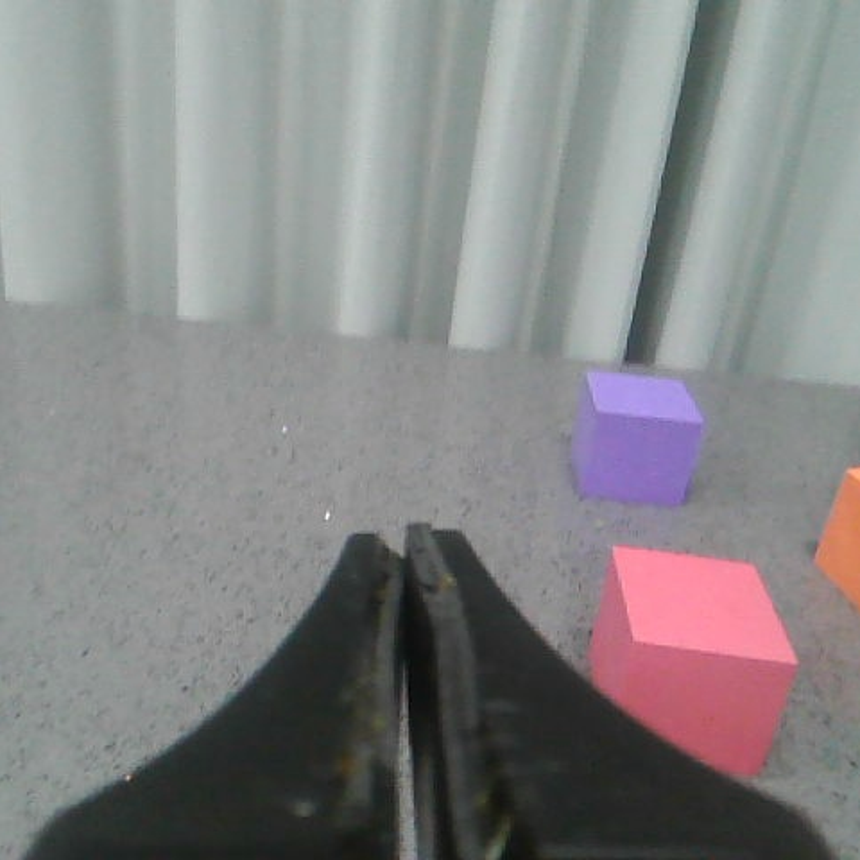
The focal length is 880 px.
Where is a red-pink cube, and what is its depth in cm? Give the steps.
Pixel: (692, 653)
Endpoints: (594, 632), (791, 681)
Size in pixels = sqrt((791 - 594)^2 + (681 - 632)^2) = 203 px
True size ≈ 8.1 cm
Depth = focal length * true size / size in pixels = 880 * 8.1 / 203 = 35.1 cm
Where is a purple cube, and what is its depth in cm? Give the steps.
Pixel: (636, 439)
Endpoints: (631, 500), (643, 377)
Size in pixels = sqrt((643 - 631)^2 + (500 - 377)^2) = 124 px
True size ≈ 7.6 cm
Depth = focal length * true size / size in pixels = 880 * 7.6 / 124 = 53.9 cm
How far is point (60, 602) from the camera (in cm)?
40.2
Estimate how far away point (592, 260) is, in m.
0.71
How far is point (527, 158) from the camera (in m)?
0.68
